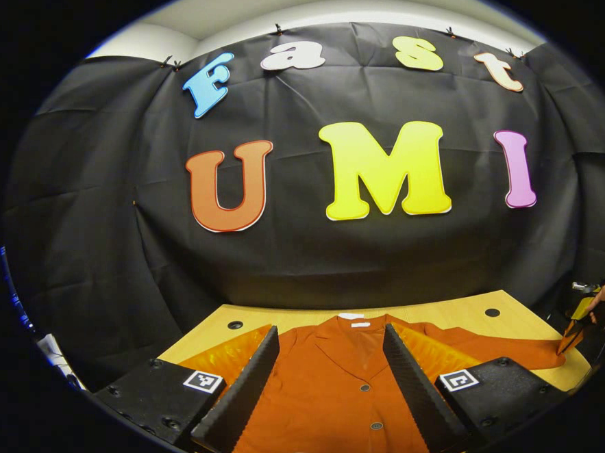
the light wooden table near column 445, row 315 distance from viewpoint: 47 centimetres
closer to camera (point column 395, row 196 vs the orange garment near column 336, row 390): the orange garment near column 336, row 390
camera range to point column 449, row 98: 43 centimetres
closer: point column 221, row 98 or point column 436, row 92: point column 436, row 92
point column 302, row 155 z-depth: 54 centimetres
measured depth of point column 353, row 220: 52 centimetres
